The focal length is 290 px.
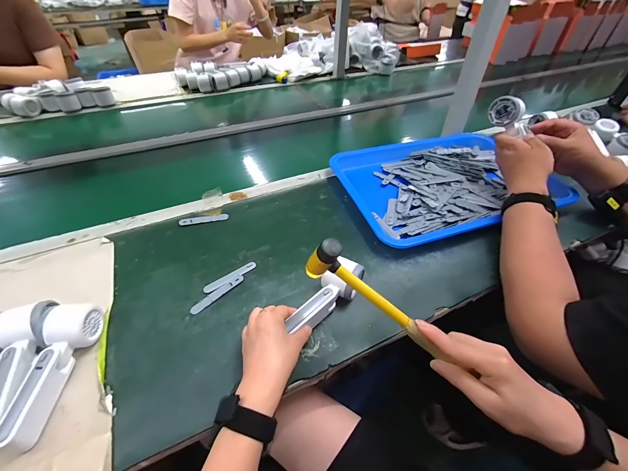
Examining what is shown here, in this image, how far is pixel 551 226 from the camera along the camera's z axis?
475 millimetres

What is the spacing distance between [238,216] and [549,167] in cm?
60.2

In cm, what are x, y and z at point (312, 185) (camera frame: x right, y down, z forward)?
(-0.3, -12.0, 69.5)

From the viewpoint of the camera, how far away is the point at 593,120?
2.669 feet

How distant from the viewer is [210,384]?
38.2 centimetres

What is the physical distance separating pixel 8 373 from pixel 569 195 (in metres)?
0.986

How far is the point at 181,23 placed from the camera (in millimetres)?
1354

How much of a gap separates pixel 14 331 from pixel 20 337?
0.042ft

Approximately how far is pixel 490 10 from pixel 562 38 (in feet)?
5.201

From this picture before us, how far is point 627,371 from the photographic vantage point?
31.6 cm

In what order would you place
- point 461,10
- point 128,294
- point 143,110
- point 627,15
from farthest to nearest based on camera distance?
1. point 461,10
2. point 627,15
3. point 143,110
4. point 128,294

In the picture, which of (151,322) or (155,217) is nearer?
(151,322)

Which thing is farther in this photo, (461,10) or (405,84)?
(461,10)

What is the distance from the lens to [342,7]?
1.129 meters

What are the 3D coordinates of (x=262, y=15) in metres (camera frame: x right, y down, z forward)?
(-0.270, -1.143, 1.502)

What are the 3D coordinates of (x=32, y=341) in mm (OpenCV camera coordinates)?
(-373, 141, 382)

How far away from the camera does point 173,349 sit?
1.347 ft

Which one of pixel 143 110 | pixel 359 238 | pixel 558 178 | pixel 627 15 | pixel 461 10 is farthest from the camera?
pixel 461 10

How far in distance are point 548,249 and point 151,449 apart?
604 millimetres

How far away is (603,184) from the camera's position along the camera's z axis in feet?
1.921

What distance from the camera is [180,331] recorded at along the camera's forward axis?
0.429 m

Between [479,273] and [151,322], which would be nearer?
[151,322]

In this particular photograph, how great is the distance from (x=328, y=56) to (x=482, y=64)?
885mm
